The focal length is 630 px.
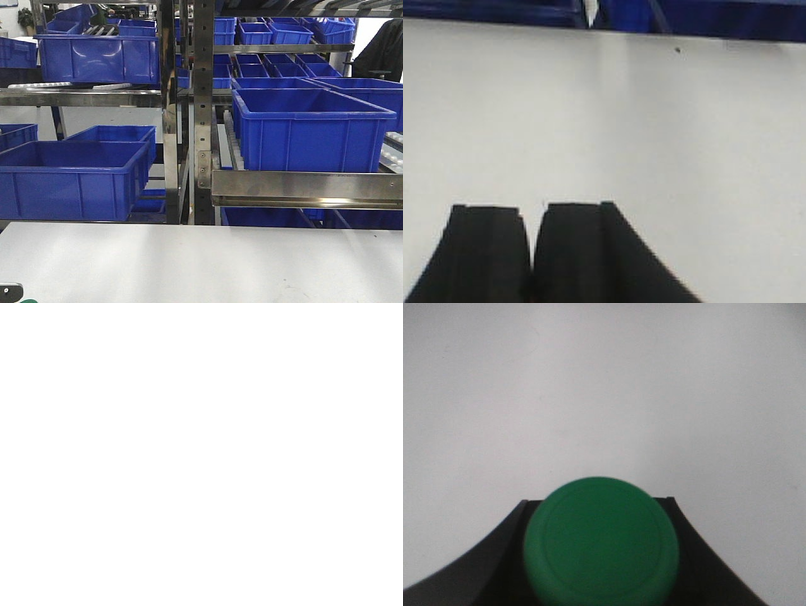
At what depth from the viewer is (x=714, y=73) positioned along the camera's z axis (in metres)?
0.566

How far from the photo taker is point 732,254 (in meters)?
0.431

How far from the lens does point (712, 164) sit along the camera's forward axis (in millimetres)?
485

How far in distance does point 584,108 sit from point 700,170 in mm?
101

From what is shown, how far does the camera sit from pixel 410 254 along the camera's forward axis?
0.390 meters

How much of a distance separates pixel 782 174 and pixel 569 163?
15.7 cm

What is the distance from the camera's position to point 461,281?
9.2 cm

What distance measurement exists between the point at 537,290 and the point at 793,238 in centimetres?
37.8

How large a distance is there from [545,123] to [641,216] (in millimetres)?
106

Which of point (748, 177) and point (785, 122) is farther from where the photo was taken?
point (785, 122)

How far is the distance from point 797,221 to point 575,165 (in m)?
0.154

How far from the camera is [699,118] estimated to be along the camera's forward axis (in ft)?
1.709

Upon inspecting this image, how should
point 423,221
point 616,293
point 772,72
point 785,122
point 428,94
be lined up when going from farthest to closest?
point 772,72 → point 785,122 → point 428,94 → point 423,221 → point 616,293

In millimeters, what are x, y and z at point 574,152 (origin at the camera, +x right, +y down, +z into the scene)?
(-22, 1, 472)

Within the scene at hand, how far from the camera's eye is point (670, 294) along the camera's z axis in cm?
9.0

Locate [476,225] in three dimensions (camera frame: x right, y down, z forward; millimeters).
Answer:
(-21, 12, 106)

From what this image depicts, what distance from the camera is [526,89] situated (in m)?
0.516

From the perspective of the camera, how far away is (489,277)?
0.304ft

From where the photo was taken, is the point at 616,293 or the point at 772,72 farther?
the point at 772,72

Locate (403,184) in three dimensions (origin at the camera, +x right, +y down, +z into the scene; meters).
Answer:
(-0.137, 0.023, 0.427)

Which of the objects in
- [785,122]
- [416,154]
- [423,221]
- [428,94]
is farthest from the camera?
[785,122]
